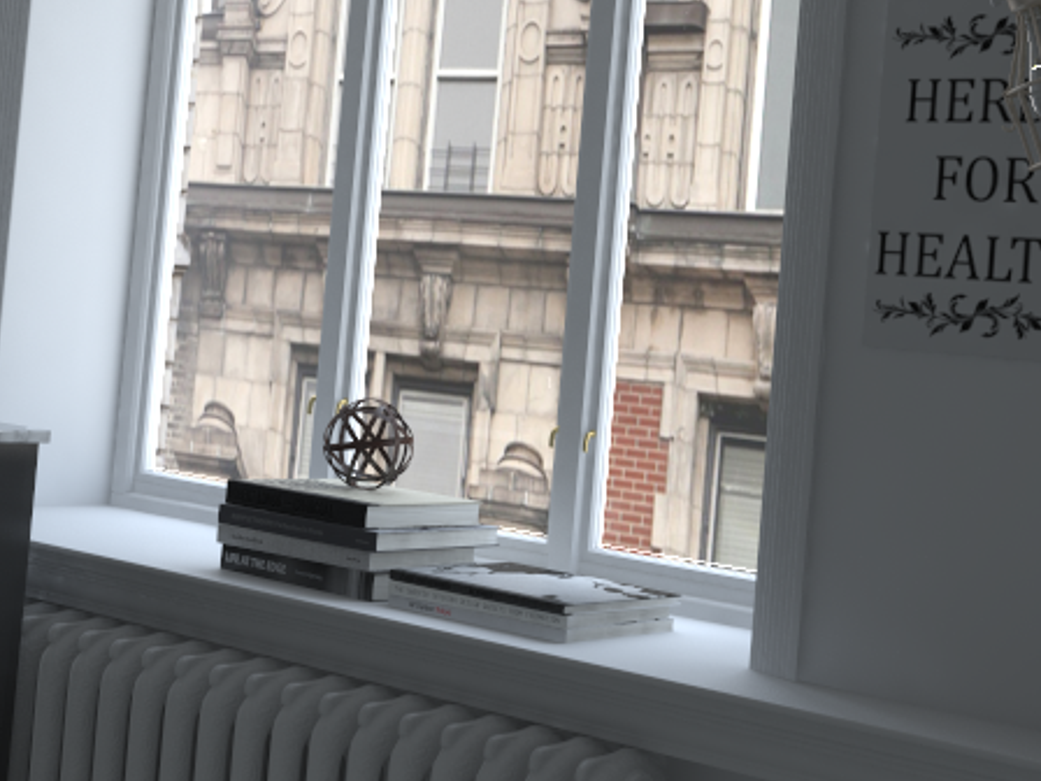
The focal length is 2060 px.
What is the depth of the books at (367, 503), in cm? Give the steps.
Edge pixels: (225, 495), (479, 514)
Real span ≈ 41.0 cm
Apparent span = √((479 − 225)² + (514 − 495)²) = 255 px
Depth = focal length × real span ÷ apparent span = 2060 × 41.0 ÷ 255 = 331.2 cm
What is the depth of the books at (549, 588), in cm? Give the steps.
Edge pixels: (389, 575), (673, 601)
Real span ≈ 42.4 cm
Apparent span = √((673 − 389)² + (601 − 575)²) = 285 px
Depth = focal length × real span ÷ apparent span = 2060 × 42.4 ÷ 285 = 306.5 cm
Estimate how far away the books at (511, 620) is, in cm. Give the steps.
Edge pixels: (391, 607), (671, 622)
Real span ≈ 41.6 cm
Apparent span = √((671 − 391)² + (622 − 607)²) = 280 px
Depth = focal length × real span ÷ apparent span = 2060 × 41.6 ÷ 280 = 306.1 cm
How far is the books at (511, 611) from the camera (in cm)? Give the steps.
Edge pixels: (387, 604), (670, 625)
Real span ≈ 42.1 cm
Apparent span = √((670 − 387)² + (625 − 604)²) = 284 px
Depth = focal length × real span ÷ apparent span = 2060 × 42.1 ÷ 284 = 305.4 cm
